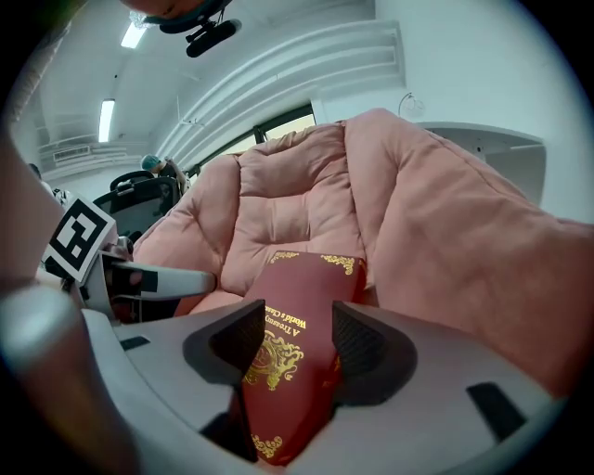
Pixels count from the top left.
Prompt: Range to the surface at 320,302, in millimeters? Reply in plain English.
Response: The distance between the lens and the surface at 320,302 is 174 millimeters.

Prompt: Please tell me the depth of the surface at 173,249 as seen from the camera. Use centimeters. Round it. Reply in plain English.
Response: The range from the camera to the surface at 173,249 is 26 centimeters.

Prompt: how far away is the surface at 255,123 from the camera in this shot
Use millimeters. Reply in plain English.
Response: The distance from the camera to the surface at 255,123 is 1635 millimeters.

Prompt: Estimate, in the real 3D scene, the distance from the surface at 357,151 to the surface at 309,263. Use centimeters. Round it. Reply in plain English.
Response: The surface at 357,151 and the surface at 309,263 sit about 27 centimeters from each other.

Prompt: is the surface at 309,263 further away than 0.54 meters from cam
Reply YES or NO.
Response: NO.

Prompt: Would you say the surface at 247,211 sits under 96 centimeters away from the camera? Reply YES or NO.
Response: YES.

